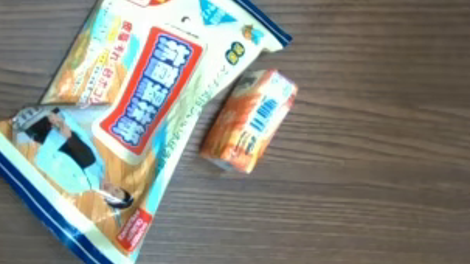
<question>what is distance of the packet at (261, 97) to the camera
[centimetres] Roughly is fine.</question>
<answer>Roughly 36 centimetres.</answer>
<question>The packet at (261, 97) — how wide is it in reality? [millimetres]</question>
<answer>roughly 42 millimetres</answer>
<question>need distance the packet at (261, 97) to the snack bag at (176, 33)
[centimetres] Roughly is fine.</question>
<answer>I'd say 8 centimetres.</answer>
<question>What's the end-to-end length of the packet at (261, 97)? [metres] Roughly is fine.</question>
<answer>My estimate is 0.08 metres.</answer>
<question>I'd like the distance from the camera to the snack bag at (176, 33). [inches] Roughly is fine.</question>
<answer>It's about 14 inches away.</answer>
